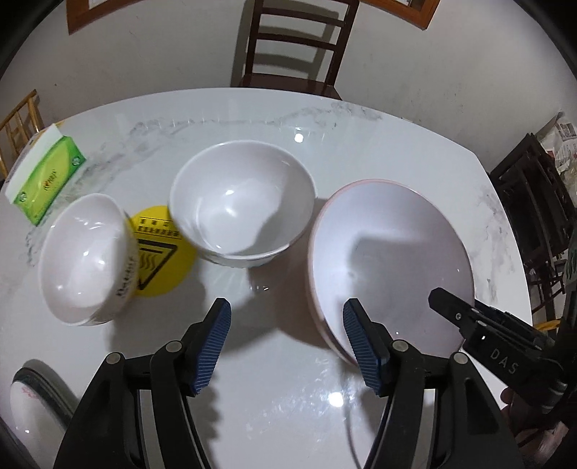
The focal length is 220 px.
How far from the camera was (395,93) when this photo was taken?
2.700 ft

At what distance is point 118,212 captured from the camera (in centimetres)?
13.9

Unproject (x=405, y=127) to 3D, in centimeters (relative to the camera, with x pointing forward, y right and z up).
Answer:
(37.0, 24.7, 24.5)

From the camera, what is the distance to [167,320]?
0.17 meters

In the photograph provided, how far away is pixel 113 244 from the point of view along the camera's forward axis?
184 mm

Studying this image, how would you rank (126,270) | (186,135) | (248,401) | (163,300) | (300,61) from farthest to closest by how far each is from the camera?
(300,61)
(186,135)
(163,300)
(248,401)
(126,270)

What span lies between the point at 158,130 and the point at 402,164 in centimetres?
38.4

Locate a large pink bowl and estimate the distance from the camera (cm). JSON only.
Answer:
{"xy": [390, 253], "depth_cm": 20.6}

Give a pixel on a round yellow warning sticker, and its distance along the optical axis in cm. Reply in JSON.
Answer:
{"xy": [159, 263], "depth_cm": 18.7}

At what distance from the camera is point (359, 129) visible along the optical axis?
0.33 metres

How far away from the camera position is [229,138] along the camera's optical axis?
267 mm

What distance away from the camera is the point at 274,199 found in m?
0.23

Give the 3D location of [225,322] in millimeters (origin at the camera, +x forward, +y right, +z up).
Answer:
(103, -31, -39)

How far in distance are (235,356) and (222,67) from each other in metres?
1.01

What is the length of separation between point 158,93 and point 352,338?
1.618ft

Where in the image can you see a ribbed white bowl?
[87,260]

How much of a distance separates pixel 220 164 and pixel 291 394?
0.700 ft

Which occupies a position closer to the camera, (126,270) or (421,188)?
(126,270)

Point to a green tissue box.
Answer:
(47,180)

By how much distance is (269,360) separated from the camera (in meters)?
0.17

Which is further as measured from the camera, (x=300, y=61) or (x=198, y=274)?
(x=300, y=61)
